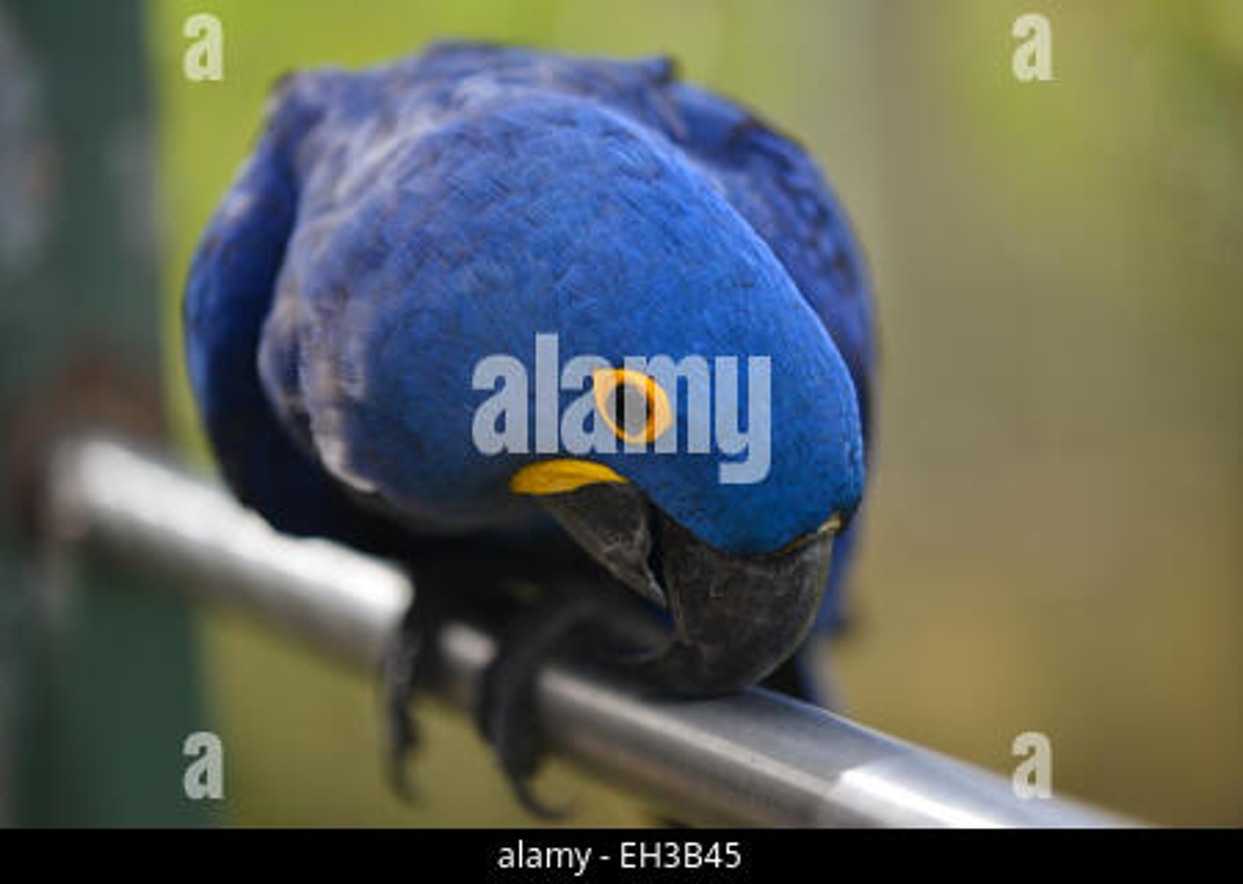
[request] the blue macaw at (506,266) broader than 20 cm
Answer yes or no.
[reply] No.
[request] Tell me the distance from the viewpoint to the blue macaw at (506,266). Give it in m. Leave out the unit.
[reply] 0.503
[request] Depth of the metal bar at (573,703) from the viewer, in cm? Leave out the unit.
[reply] 57.3
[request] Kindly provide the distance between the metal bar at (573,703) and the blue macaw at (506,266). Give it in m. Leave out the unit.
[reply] 0.133
